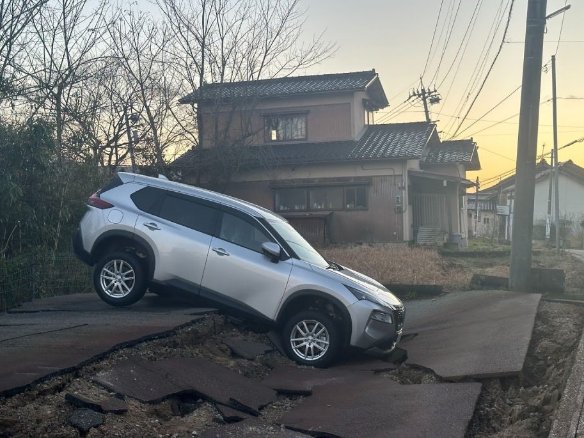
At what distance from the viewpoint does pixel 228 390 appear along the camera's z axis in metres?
6.12

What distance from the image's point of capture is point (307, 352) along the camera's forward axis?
7.76m

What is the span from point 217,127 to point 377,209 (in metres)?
7.58

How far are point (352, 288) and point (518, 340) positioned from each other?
2.00 meters

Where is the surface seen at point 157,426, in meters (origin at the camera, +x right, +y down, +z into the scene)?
(-1.01, 1.56, 5.05)

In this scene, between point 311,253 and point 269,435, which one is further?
point 311,253

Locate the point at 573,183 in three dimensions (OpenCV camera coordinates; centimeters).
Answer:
(2477, -315, 5886)

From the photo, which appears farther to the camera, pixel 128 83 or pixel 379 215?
pixel 379 215

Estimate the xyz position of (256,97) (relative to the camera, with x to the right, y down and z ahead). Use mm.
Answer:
(-1198, -4067, 22499)

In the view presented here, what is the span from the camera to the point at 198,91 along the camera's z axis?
69.9ft

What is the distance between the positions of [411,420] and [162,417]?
198 centimetres

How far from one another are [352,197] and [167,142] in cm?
843

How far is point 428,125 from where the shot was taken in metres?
28.4

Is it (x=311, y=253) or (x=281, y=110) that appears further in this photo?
(x=281, y=110)

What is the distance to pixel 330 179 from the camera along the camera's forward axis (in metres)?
26.6

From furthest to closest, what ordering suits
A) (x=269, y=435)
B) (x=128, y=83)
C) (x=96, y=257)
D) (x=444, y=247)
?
(x=444, y=247) → (x=128, y=83) → (x=96, y=257) → (x=269, y=435)

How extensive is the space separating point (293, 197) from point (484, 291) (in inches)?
631

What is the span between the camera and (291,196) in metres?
27.3

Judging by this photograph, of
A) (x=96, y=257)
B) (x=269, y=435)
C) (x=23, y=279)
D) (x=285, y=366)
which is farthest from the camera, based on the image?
(x=23, y=279)

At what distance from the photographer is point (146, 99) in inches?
800

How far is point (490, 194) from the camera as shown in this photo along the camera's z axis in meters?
73.1

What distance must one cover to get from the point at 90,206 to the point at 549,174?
53111 millimetres

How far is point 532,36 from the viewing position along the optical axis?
473 inches
